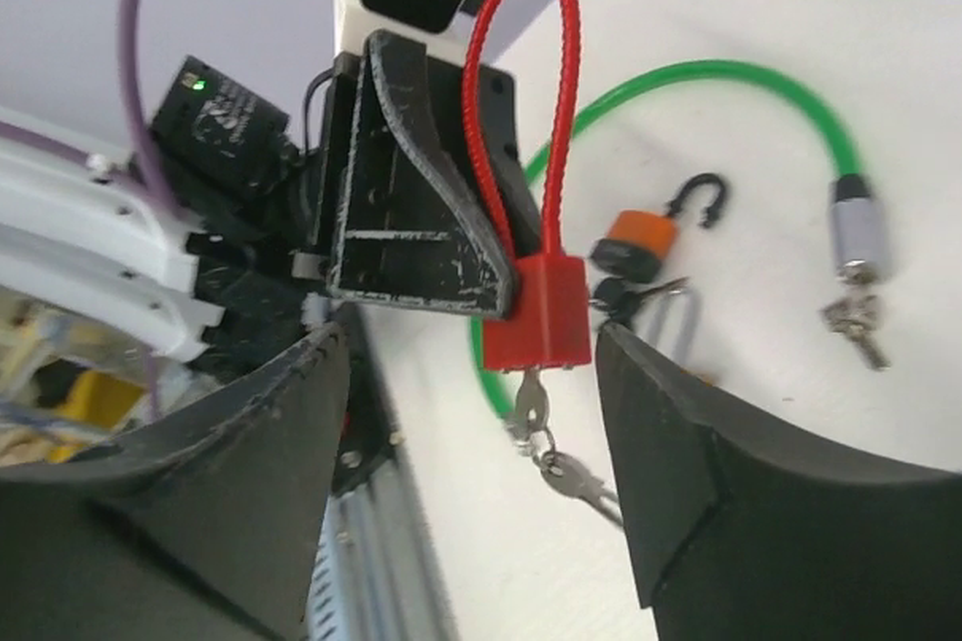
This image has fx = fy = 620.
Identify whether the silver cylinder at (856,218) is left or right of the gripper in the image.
Relative to my fingers, the silver cylinder at (856,218) is on my right.
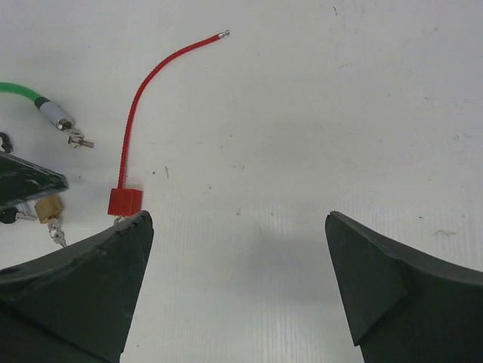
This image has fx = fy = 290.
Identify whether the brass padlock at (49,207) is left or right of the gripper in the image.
Relative to my fingers, the brass padlock at (49,207) is on my left.
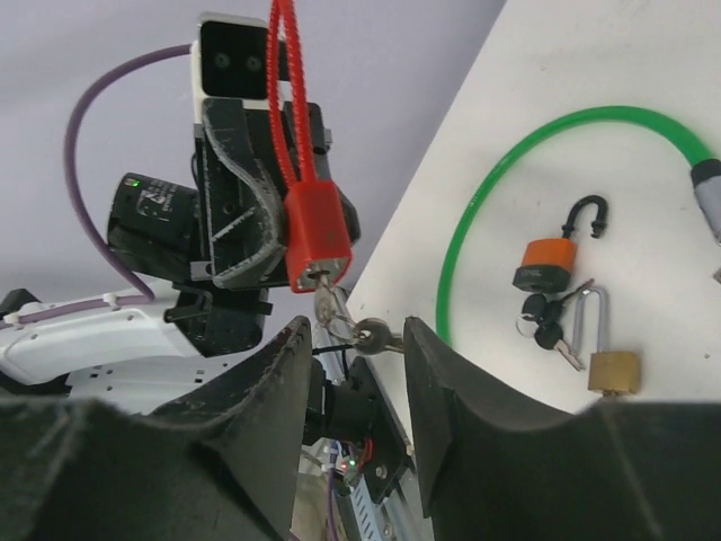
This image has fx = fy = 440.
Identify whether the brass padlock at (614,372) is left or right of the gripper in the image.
Relative to my fingers, the brass padlock at (614,372) is on my right.
